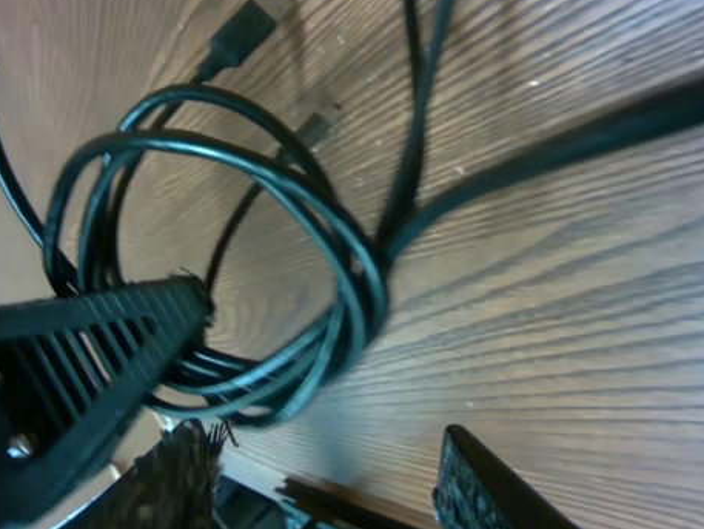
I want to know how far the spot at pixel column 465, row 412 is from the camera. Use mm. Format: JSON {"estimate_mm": 259}
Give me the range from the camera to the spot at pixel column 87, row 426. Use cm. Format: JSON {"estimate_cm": 13.6}
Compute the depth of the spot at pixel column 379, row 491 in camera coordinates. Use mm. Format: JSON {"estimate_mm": 381}
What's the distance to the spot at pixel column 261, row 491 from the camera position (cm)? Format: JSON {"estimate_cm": 64.1}
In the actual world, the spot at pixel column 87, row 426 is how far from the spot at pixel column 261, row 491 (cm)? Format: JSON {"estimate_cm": 56.4}
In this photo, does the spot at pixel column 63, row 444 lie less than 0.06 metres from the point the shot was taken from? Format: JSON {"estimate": false}
